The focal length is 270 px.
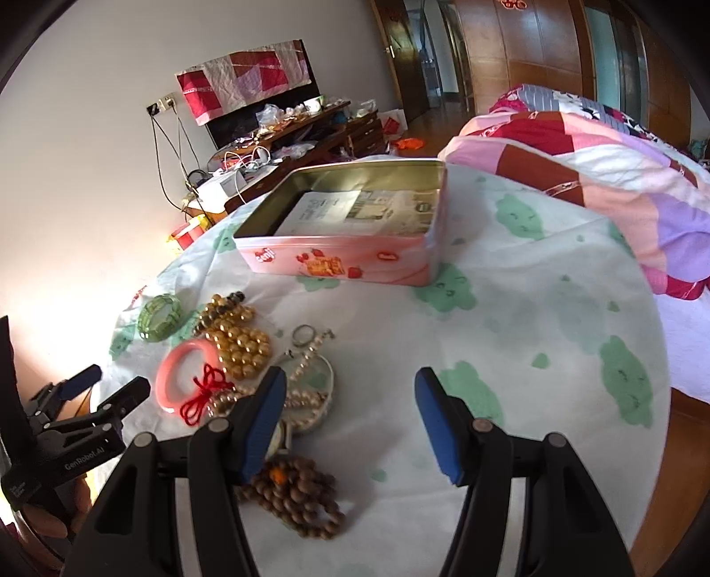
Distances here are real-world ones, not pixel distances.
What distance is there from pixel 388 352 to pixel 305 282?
4.43 inches

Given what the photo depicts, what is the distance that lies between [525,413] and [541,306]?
8.4cm

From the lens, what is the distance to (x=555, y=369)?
0.134 m

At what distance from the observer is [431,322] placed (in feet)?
0.624

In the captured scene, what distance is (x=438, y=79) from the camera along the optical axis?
9.866ft

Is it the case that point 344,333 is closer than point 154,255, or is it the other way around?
point 344,333

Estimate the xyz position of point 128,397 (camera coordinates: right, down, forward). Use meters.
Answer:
(-0.156, 0.068, 0.139)

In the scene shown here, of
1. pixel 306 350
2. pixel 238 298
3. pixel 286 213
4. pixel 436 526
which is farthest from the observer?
pixel 286 213

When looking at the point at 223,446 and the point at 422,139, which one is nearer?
the point at 223,446

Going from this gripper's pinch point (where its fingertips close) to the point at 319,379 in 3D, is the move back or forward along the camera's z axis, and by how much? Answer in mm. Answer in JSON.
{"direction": "forward", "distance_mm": 56}

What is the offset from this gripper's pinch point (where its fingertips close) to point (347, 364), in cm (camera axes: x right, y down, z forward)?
(0.0, 0.7, 5.8)

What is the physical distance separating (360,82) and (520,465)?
2846 mm

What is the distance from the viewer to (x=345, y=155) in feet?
5.455

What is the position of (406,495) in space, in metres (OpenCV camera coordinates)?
(0.033, 0.106, 0.119)

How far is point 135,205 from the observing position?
1.078 metres

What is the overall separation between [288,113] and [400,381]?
1609 millimetres

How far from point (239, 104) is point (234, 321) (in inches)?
61.79

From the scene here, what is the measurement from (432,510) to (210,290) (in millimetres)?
302

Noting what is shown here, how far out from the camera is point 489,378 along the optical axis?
14.9cm

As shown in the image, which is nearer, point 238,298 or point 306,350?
point 306,350

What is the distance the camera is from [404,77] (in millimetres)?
2361

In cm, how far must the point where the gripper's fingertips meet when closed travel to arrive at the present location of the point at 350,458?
5.8

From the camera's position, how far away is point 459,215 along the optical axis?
26.2cm

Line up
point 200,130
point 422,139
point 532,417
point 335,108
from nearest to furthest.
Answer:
1. point 532,417
2. point 200,130
3. point 335,108
4. point 422,139

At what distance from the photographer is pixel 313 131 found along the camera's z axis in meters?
1.537

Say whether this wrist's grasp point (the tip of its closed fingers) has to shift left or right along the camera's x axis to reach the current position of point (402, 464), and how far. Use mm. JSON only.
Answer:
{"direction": "right", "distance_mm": 31}

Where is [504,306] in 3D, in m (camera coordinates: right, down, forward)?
(0.117, 0.003, 0.177)
